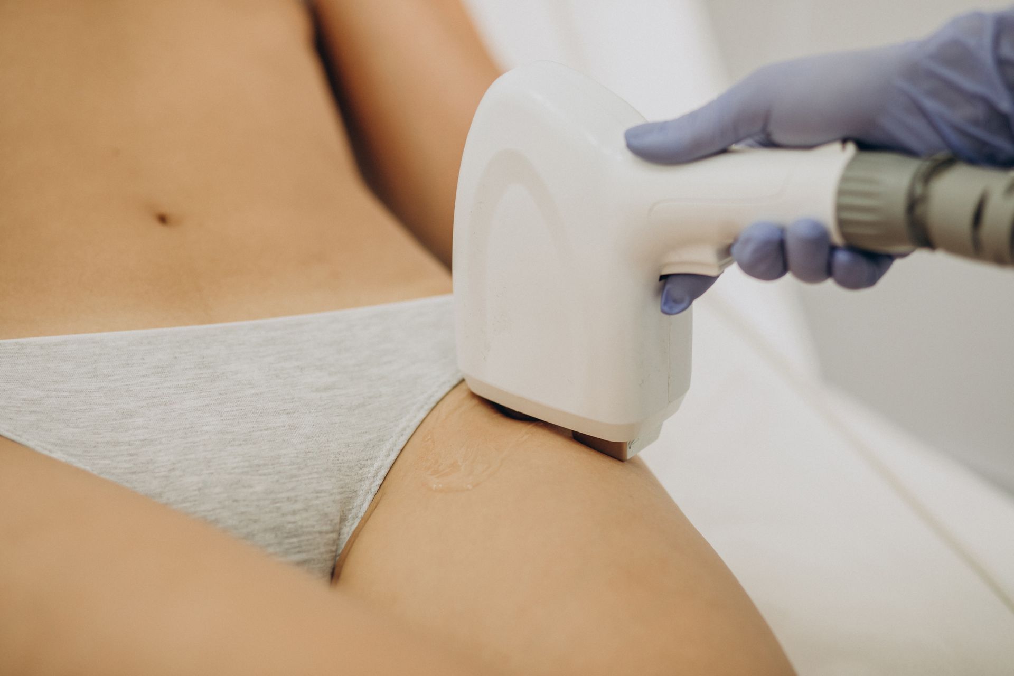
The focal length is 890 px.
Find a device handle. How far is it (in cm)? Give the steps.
Location: (736, 200)
Edge pixels: (649, 228), (854, 155)
Size in pixels = √((854 − 649)² + (228 − 155)²) = 218 px
True size ≈ 9.5 cm
Distance from the camera = focal length × true size / size in pixels = 890 × 9.5 / 218 = 38.8 cm
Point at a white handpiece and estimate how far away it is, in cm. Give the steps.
Location: (596, 250)
Edge pixels: (496, 400), (657, 165)
Size in pixels = √((657 − 496)² + (400 − 165)²) = 285 px
True size ≈ 14.2 cm
Distance from the camera = focal length × true size / size in pixels = 890 × 14.2 / 285 = 44.3 cm
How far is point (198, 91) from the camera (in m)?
0.602
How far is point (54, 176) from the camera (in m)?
0.539
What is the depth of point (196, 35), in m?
0.617
